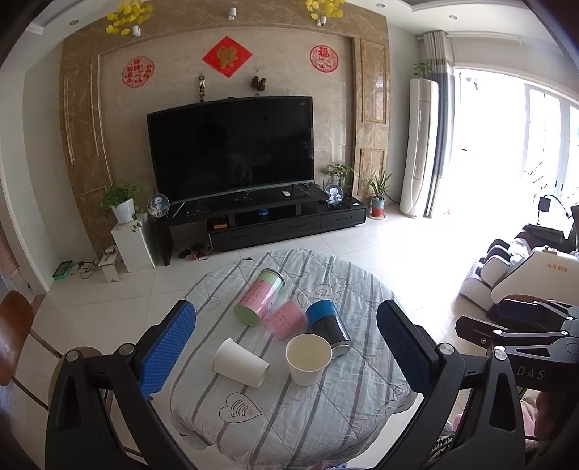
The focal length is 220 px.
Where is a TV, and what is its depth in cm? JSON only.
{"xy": [232, 148], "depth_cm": 171.7}
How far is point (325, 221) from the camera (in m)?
2.100
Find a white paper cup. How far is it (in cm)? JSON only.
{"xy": [308, 358], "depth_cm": 30.7}
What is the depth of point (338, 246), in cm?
198.1
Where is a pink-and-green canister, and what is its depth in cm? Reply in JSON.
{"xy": [259, 298], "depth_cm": 45.2}
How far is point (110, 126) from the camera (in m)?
1.343
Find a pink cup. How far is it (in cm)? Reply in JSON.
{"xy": [285, 318], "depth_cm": 41.6}
